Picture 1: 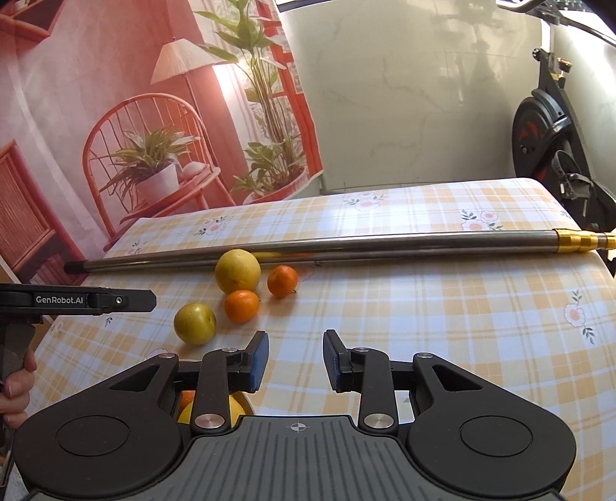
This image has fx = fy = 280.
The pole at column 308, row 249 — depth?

347 mm

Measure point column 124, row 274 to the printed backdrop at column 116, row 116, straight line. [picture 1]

492 mm

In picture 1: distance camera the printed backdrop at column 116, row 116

608 mm

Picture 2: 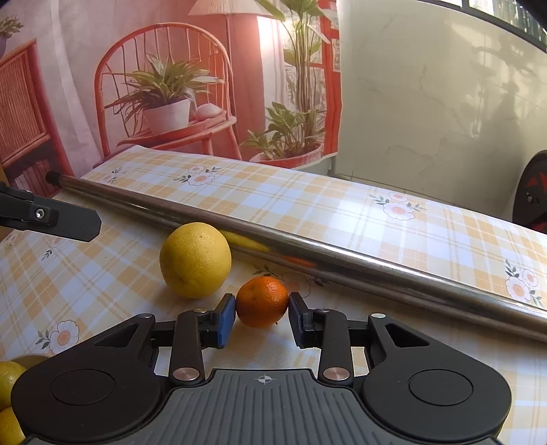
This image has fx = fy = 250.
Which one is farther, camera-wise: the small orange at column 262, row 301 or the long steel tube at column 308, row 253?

the long steel tube

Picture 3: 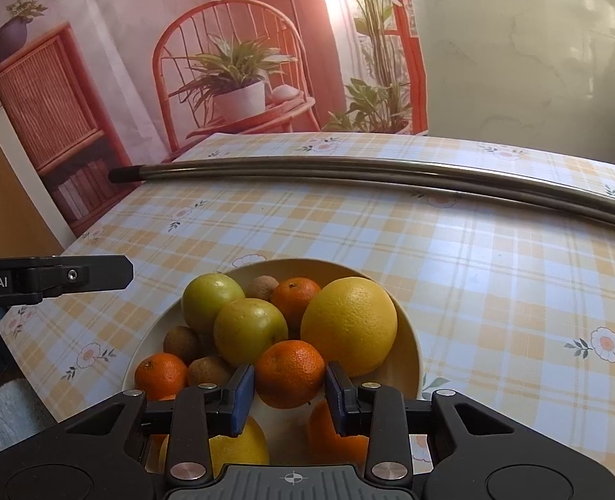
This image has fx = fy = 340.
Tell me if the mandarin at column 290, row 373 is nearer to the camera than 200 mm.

yes

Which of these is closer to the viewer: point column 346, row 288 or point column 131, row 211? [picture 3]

point column 346, row 288

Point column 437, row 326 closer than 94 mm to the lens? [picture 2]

no

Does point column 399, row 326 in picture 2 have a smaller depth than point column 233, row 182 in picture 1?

yes

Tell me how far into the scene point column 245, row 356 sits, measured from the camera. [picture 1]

101 mm

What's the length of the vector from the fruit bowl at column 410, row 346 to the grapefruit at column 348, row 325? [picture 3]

42 mm

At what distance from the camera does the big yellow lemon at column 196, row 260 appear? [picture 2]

168 mm

